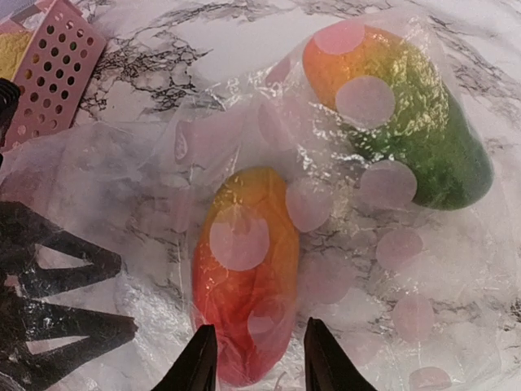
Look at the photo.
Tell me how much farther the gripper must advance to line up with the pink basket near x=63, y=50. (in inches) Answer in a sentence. The fingertips would come level with the pink basket near x=63, y=50 after a forward move of 6.6 in.
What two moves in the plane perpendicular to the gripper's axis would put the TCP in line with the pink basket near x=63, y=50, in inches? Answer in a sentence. The alignment correction needed for the pink basket near x=63, y=50 in the gripper's own frame is 6.9 in left and 4.7 in up.
